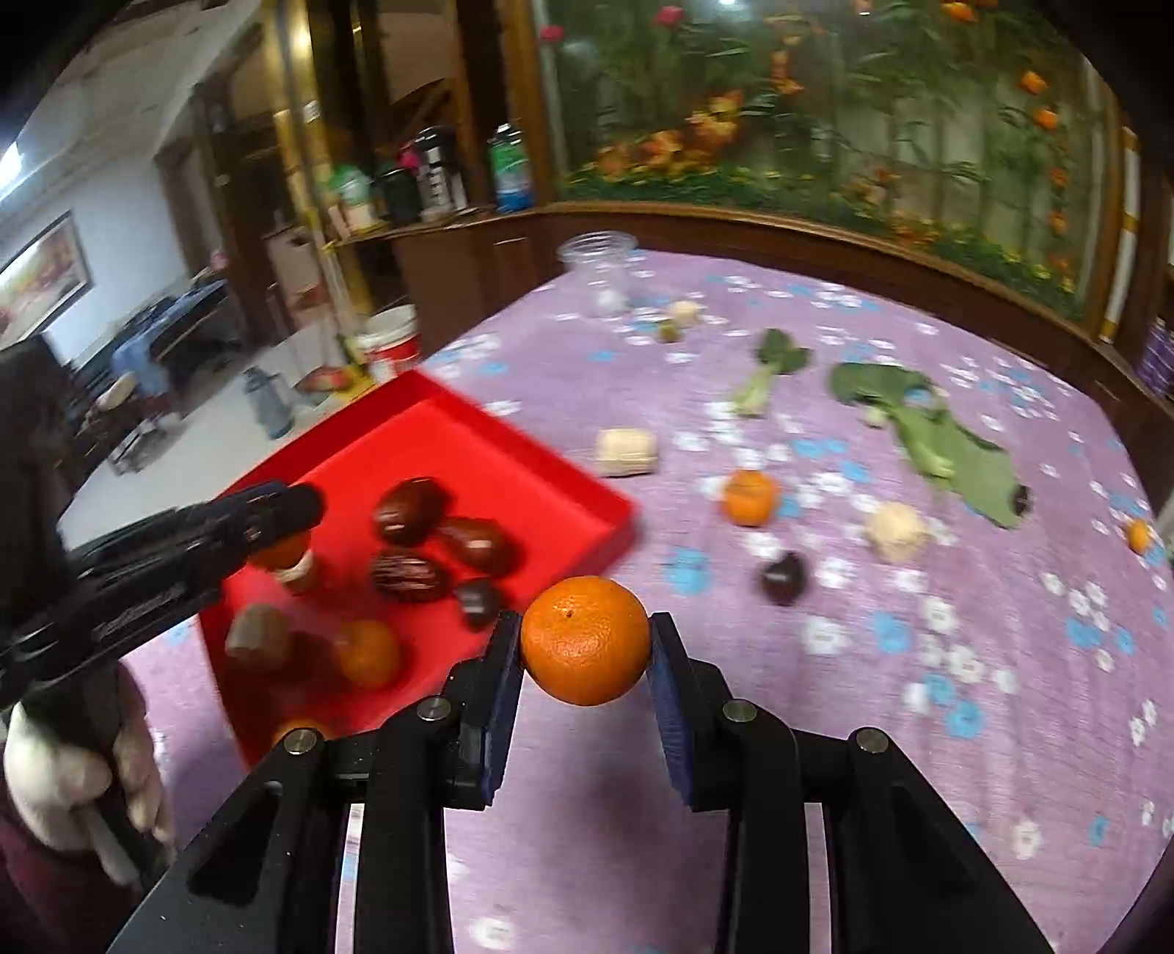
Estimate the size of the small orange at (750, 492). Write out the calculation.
Real span ≈ 3.2 cm
Edges: (745, 526), (754, 471)
Apparent span = √((754 − 745)² + (526 − 471)²) = 56 px
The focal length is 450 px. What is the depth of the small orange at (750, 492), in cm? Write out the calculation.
Depth = focal length × real span ÷ apparent span = 450 × 3.2 ÷ 56 = 25.7 cm
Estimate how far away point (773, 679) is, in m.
0.187
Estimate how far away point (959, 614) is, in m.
0.187
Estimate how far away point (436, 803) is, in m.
0.059
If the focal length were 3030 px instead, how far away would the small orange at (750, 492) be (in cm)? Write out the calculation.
Depth = focal length × real span ÷ apparent span = 3030 × 3.2 ÷ 56 = 173.1 cm
